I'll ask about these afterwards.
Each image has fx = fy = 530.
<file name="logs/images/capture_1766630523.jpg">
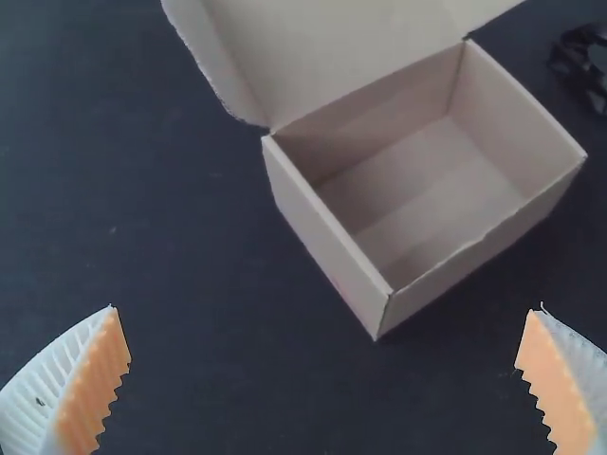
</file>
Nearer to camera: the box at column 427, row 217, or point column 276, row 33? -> Point column 276, row 33
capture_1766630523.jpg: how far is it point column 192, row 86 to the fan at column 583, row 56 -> About 40.7 centimeters
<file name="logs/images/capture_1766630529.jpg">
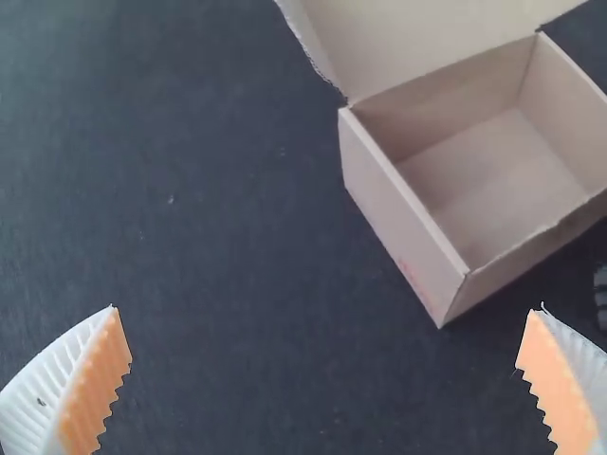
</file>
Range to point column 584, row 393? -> About 9.1 centimeters
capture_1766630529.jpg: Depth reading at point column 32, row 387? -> About 9.1 centimeters
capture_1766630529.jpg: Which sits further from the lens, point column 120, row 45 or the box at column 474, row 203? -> Point column 120, row 45
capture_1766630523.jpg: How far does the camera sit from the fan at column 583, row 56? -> About 46.9 centimeters
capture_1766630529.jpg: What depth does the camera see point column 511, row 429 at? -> About 29.9 centimeters
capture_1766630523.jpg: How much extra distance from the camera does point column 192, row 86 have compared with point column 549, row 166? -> About 10.6 centimeters
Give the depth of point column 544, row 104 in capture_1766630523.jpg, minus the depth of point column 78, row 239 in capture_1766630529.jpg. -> 6.4 centimeters
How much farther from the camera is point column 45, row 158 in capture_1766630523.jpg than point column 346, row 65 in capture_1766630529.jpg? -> 11.8 centimeters
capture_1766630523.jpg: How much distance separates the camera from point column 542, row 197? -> About 31.6 centimeters
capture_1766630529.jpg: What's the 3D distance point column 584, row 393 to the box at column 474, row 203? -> About 29.4 centimeters
